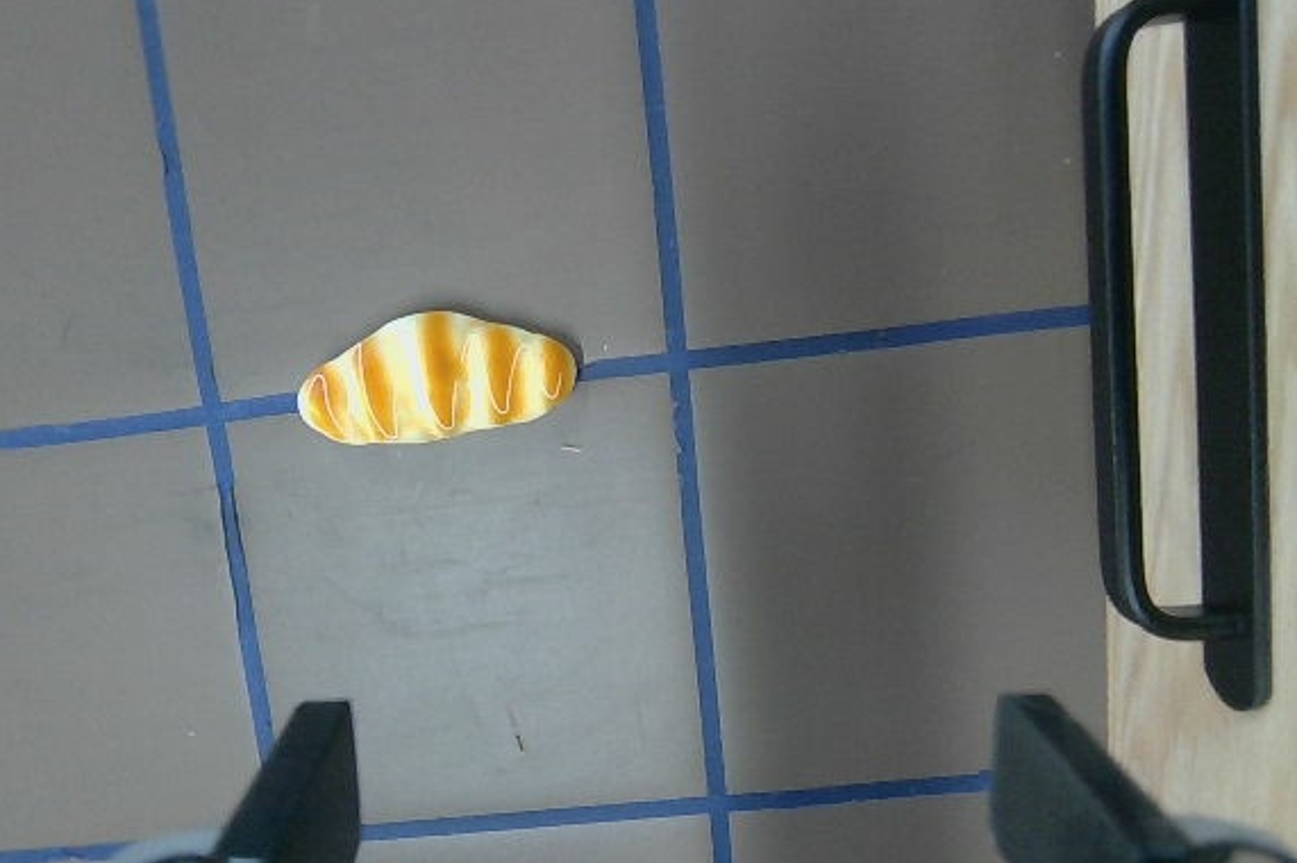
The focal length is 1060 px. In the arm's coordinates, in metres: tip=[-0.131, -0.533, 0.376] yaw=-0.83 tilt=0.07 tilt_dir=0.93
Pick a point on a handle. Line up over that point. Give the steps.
Handle: at (1227, 305)
Where the gripper would land: (648, 435)
Error right in the picture ≈ 0.170 m
Error up in the picture ≈ 0.059 m
Picture right, in the arm's axes = (cos(yaw), sin(yaw)) = (cos(-0.83), sin(-0.83)) = (0.675, -0.738)
Picture up, in the arm's axes = (-sin(yaw), cos(yaw)) = (0.738, 0.675)
Move = error right · picture right + error up · picture up = 0.170 · (0.675, -0.738) + 0.059 · (0.738, 0.675) = (0.158, -0.086) m
Target = tip + move = (-0.131, -0.533) + (0.158, -0.086) = (0.027, -0.619) m
Length of the move = √(0.158² + (-0.086)²) = 0.180 m
Lined up already (within 0.02 m)? 0.180 ≥ 0.02, so no
